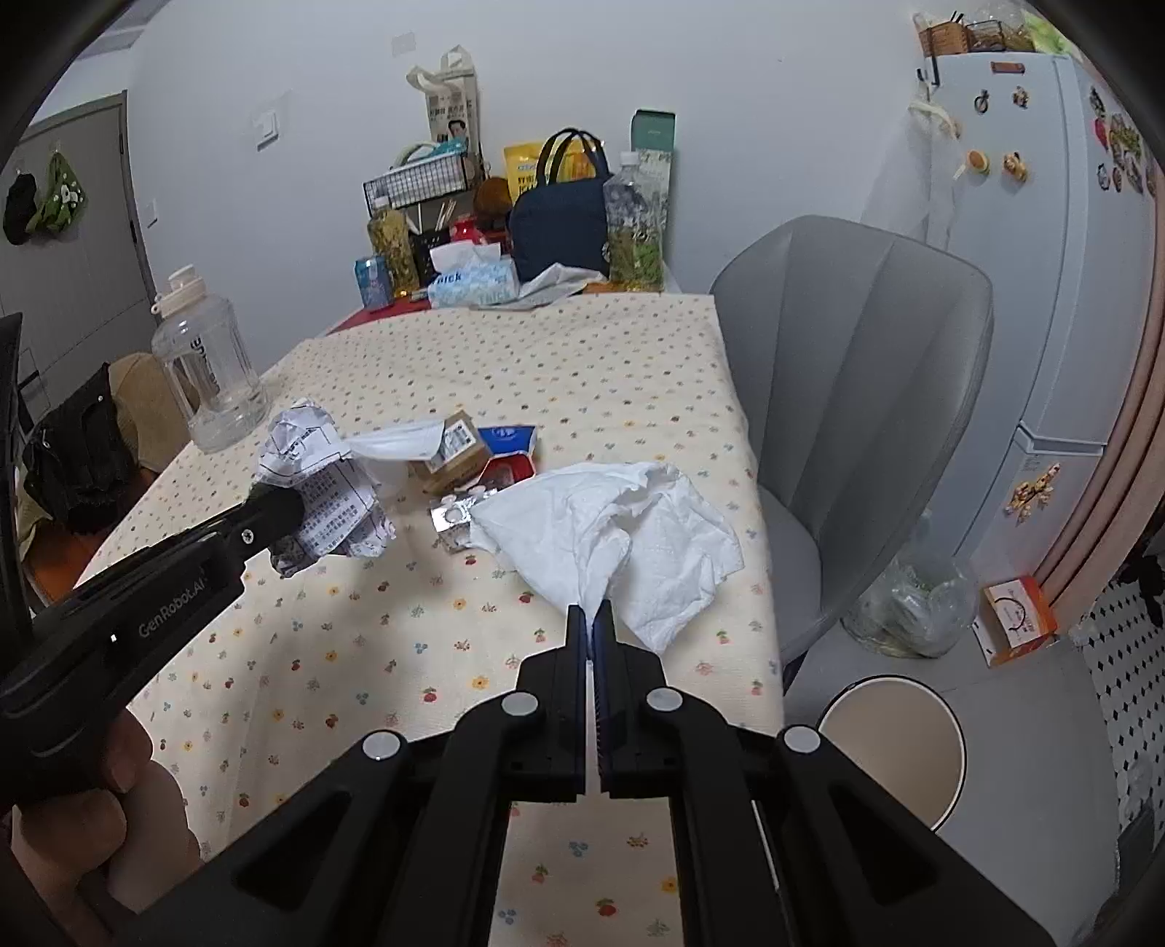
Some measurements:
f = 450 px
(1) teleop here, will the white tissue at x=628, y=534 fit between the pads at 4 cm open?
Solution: no
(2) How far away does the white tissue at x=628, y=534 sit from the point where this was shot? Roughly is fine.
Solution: approx. 15 cm
